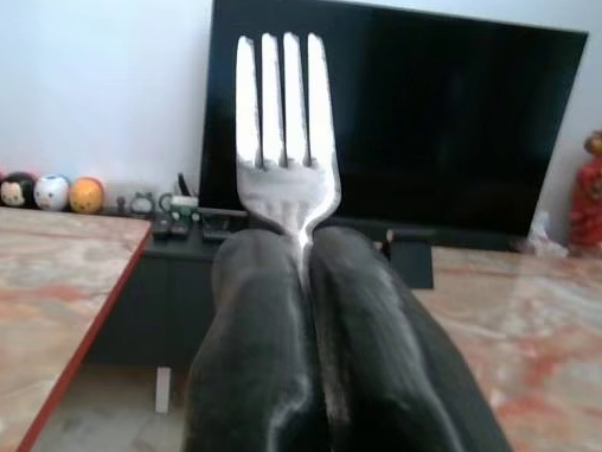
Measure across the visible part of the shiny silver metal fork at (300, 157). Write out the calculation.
True span ≈ 2.4 cm
Endpoints: (237, 159), (336, 156)
Span in the image = √((336 − 237)² + (159 − 156)²) = 99 px
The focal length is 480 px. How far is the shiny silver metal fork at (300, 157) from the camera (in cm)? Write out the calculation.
Distance = focal length × true span ÷ span in the image = 480 × 2.4 ÷ 99 = 11.6 cm
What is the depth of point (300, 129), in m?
0.12
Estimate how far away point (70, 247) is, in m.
0.72
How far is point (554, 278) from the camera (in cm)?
78.8
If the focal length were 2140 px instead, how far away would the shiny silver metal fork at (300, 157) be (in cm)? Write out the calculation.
Distance = focal length × true span ÷ span in the image = 2140 × 2.4 ÷ 99 = 51.9 cm
